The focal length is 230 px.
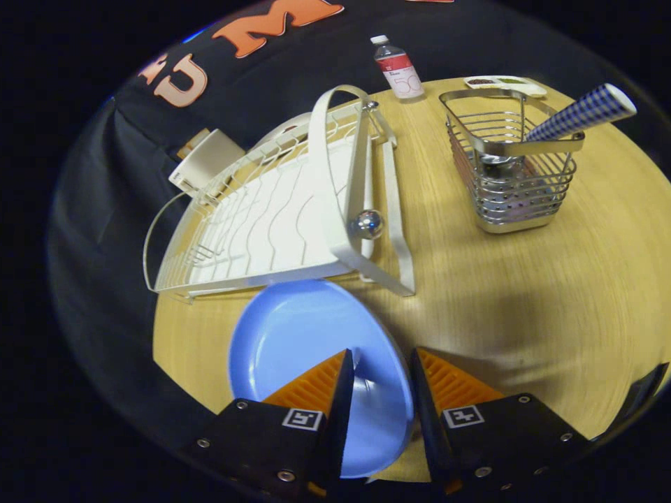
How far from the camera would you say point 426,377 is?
95mm

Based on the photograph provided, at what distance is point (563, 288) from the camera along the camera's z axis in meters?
0.10

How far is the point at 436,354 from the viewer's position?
13.3 cm

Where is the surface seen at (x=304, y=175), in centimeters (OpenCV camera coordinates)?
(-4.9, -12.8, 31.8)

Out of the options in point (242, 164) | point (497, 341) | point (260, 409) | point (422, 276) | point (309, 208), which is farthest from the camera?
point (242, 164)

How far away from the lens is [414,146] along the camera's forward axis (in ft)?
0.82

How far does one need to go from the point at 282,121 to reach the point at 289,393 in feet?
2.50

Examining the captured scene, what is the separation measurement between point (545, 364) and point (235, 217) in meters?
0.45

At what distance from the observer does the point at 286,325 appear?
19.5cm

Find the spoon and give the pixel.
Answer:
[581,112]

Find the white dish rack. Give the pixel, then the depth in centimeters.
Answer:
(273,216), 30.3 centimeters

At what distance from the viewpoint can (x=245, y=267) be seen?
279 mm

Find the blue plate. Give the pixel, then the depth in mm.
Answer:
[294,342], 182 mm

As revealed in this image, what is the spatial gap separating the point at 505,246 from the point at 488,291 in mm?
44

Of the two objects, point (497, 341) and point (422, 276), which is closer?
point (497, 341)

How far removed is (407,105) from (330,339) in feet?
1.42

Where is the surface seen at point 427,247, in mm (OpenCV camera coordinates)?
(75, -4, 178)

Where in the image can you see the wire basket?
(518,175)

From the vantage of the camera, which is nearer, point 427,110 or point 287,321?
point 287,321

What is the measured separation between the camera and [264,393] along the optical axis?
17.1 centimetres

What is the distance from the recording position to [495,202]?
0.11 metres
